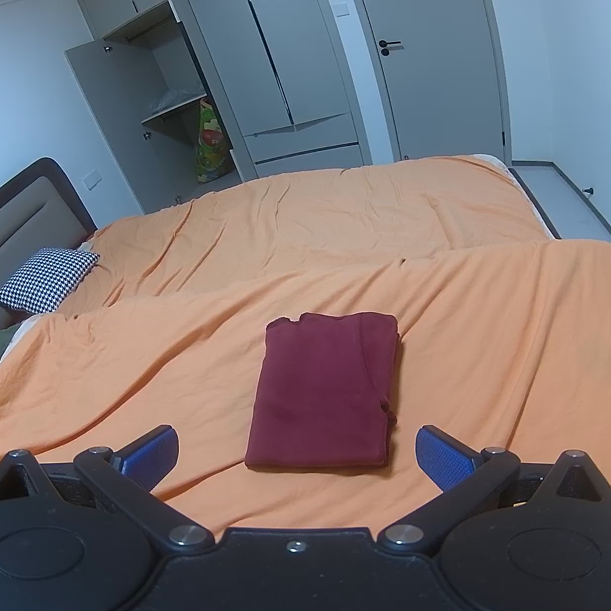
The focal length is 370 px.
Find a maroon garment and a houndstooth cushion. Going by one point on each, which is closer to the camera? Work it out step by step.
Maroon garment: at (323, 388), depth ≈ 52.7 cm
Houndstooth cushion: at (41, 283), depth ≈ 132.0 cm
Depths: 52.7 < 132.0
Closer: maroon garment
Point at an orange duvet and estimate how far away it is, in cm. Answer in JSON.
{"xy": [537, 348], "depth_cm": 45.7}
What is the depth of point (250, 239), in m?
1.172
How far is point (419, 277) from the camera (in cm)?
62.6
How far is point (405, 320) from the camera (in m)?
0.583
